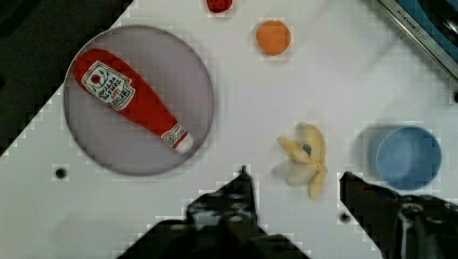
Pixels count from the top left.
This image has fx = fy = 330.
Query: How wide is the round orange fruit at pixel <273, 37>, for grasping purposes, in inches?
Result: The round orange fruit at pixel <273, 37>: about 2.4 in.
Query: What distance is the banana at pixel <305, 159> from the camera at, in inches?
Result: About 22.5 in.
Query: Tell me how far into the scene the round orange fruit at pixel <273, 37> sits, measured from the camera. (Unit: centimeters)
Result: It's roughly 57.7 cm from the lens.
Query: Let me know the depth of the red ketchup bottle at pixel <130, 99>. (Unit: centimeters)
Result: The red ketchup bottle at pixel <130, 99> sits about 52.6 cm away.
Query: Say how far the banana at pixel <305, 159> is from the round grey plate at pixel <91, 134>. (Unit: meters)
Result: Somewhere around 0.370 m.
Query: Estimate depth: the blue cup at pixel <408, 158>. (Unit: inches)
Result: Roughly 23.1 in from the viewpoint.
